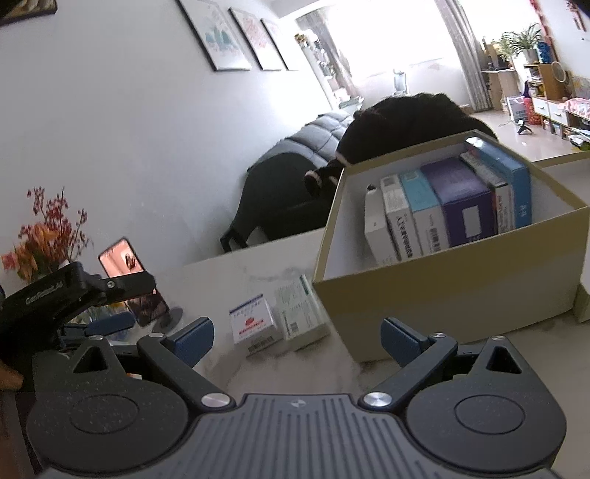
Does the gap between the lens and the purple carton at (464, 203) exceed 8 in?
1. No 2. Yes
2
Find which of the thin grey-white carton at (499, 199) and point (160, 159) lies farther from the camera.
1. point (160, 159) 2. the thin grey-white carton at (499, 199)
1
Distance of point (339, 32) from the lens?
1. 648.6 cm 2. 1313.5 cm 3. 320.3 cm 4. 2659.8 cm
3
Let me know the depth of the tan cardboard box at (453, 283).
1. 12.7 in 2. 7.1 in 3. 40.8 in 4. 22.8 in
2
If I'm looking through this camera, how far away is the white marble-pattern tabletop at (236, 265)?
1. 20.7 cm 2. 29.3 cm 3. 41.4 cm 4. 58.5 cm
4
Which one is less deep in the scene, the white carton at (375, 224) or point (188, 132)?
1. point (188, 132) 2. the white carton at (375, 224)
2
